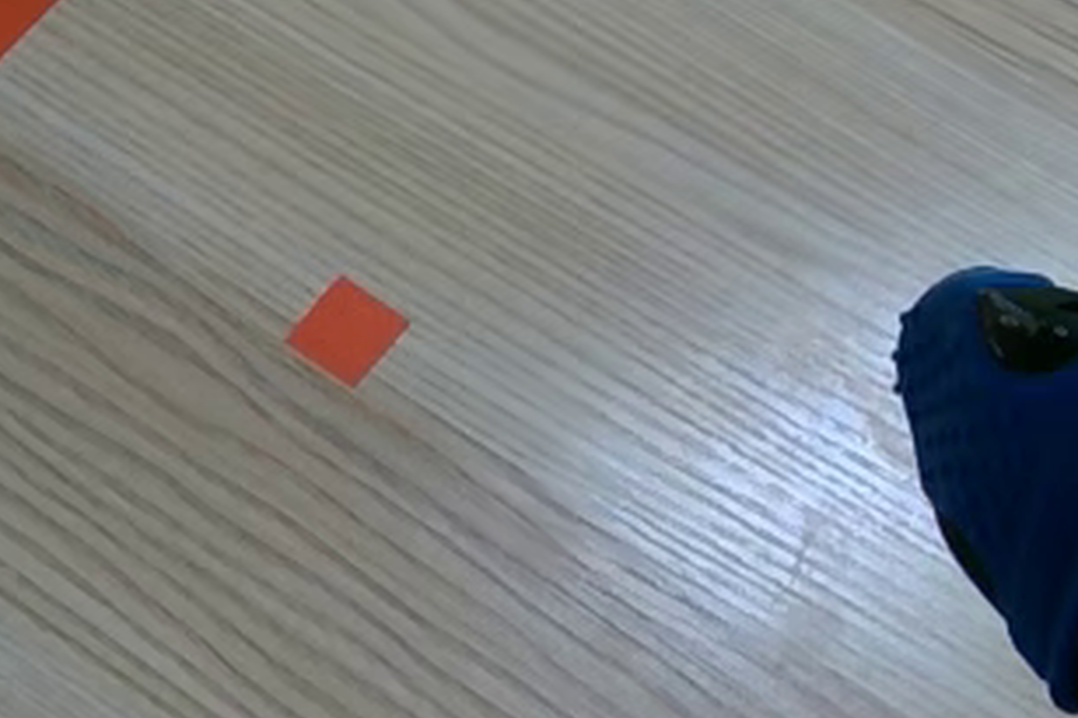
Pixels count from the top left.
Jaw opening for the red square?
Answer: About 20mm.
